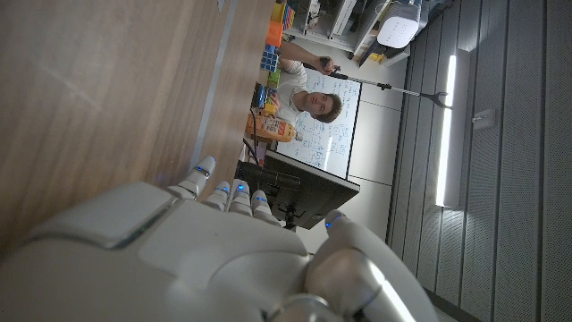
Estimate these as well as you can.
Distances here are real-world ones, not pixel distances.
- distance the point at (385, 117) and the point at (176, 114)
- 2.7 m.
- distance from camera to the point at (300, 16)?
- 2.2 m.
- What's the camera's distance to the point at (396, 205)?
- 2.2 m.
- the depth at the point at (493, 213)?
- 1.3 m.
- What is the depth value of the point at (385, 117)?
- 2.4 m.
- What's the depth of the point at (391, 138) in this frame?
- 2.4 m.
